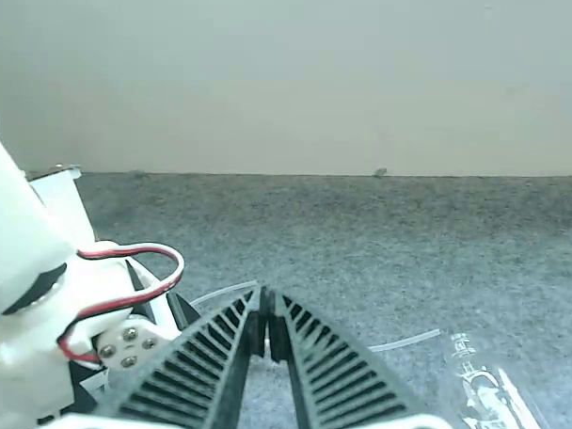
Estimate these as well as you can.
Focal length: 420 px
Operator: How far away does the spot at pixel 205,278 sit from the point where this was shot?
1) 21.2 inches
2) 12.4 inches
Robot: 2
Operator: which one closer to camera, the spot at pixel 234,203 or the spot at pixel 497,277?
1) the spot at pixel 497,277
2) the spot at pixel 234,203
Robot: 1
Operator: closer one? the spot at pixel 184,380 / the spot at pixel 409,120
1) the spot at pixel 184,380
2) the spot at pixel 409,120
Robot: 1
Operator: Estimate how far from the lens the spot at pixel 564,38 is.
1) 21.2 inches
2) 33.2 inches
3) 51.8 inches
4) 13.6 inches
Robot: 4
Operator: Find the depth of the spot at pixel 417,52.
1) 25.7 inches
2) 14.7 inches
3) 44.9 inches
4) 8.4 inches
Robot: 2
